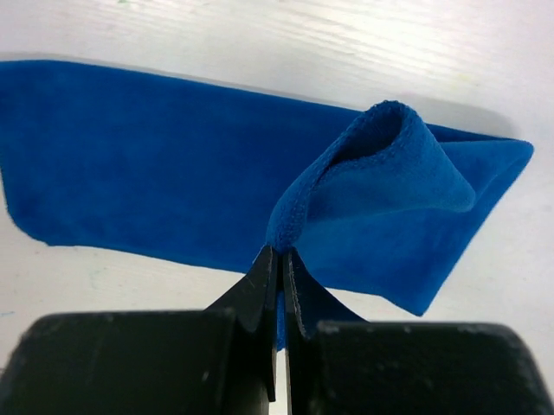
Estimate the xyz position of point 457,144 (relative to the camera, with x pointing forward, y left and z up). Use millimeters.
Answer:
(231, -119, 47)

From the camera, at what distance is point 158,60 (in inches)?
9.04

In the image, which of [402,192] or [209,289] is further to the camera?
[209,289]

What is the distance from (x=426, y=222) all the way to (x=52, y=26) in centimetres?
29.8

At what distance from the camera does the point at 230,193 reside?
0.854ft

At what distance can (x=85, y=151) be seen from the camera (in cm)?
25.2

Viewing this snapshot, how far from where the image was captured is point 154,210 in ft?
0.885

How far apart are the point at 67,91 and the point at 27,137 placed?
52 mm

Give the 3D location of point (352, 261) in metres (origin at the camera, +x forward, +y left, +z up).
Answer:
(0.281, -0.057, -0.040)

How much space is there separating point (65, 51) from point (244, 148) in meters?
0.137

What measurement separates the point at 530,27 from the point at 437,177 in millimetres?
123

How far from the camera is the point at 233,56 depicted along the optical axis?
227mm

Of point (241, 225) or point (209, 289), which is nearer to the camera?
point (241, 225)

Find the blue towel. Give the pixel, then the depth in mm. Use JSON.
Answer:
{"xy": [156, 163], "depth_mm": 253}

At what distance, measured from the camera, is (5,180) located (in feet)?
0.873

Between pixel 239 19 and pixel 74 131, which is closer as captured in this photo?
pixel 239 19

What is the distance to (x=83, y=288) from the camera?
0.315 meters

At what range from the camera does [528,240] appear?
275mm
